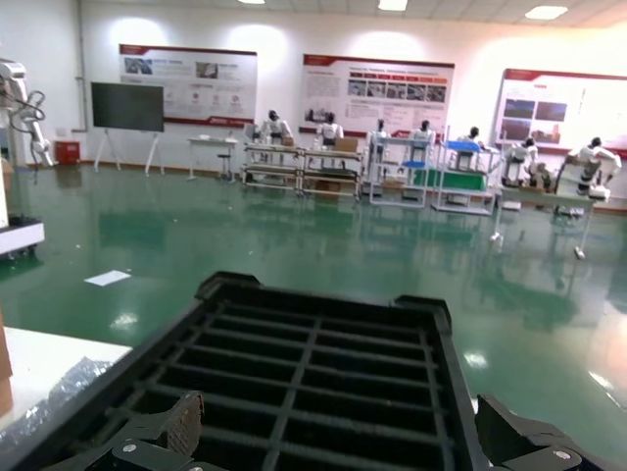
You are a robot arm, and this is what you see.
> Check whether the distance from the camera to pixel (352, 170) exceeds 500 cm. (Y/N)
Y
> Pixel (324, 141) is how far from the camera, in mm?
Depth: 6567 mm.
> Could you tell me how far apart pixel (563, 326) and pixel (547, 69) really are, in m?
Roughly 5.442 m in a straight line.
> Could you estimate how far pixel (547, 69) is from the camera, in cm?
Depth: 630.2 cm.
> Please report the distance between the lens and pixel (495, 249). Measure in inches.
Pixel (495, 249) sits about 170.4 in away.
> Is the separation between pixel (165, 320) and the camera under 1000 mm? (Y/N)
N
